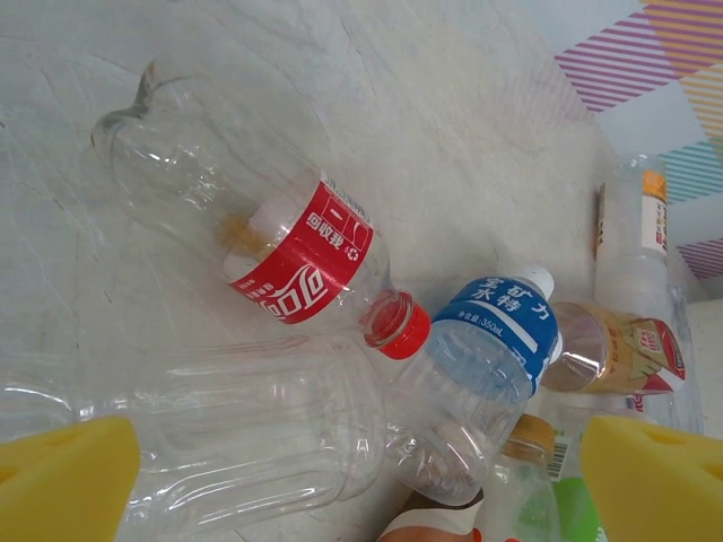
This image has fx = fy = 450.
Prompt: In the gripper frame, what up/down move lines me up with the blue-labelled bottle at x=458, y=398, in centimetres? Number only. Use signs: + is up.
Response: -8

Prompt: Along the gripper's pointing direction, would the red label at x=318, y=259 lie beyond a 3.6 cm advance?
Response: Yes.

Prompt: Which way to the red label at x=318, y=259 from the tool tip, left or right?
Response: left

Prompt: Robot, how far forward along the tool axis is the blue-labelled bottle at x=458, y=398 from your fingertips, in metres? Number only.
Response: 0.10

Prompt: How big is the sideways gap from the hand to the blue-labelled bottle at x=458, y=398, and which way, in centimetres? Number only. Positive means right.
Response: +5

